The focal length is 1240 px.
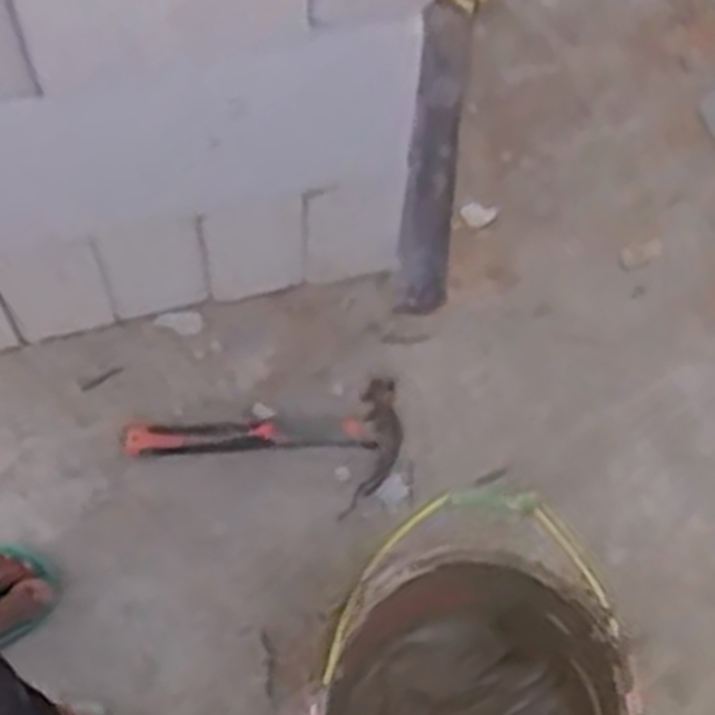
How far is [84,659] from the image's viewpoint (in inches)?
44.63

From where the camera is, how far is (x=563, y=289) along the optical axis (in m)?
1.33

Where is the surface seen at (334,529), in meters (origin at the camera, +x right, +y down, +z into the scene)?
(-0.022, 0.167, 1.193)

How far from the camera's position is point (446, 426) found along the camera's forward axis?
1.20 m

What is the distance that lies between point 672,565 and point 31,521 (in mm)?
639

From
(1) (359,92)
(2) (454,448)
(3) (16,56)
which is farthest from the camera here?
(2) (454,448)

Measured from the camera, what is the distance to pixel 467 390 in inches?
47.97

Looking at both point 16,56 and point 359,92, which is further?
point 359,92

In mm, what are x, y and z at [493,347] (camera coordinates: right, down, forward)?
(134, -8, 1239)

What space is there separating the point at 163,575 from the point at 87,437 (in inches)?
6.56

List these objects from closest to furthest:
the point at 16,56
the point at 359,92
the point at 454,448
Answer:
the point at 16,56 → the point at 359,92 → the point at 454,448

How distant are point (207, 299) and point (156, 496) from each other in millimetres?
212

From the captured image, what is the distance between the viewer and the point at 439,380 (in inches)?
48.29

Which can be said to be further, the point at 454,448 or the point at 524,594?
the point at 454,448

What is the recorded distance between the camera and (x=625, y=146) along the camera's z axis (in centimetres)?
136.5

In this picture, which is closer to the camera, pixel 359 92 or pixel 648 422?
pixel 359 92

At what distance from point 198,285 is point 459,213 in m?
0.30

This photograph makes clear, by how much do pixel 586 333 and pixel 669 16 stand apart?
369 millimetres

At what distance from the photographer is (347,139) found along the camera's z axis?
106.4 cm

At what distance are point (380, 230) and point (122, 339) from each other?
283 millimetres

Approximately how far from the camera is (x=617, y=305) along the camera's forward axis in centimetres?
132.8

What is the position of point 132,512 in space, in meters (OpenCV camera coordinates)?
(-0.220, 0.151, 1.195)

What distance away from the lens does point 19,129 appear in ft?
3.14
